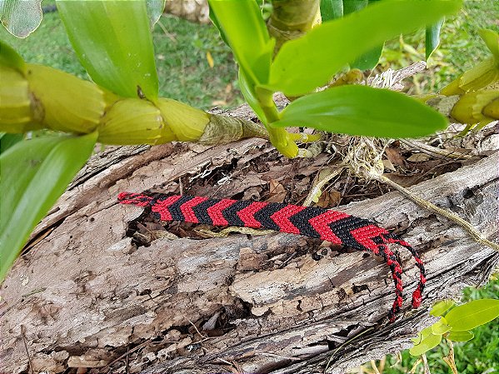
Comparing the small twig at <436, 150> with the broad green leaf at <362, 113>, the object at greater depth is the small twig.
The picture puts the red and black tassel string at a depth of 43 cm.
The estimated distance from point <168, 246> to the red and black tassel string at <290, 225> is 9 cm.
The segment joining point <318, 251> and the small twig at <436, 150> has a length of 12 cm.
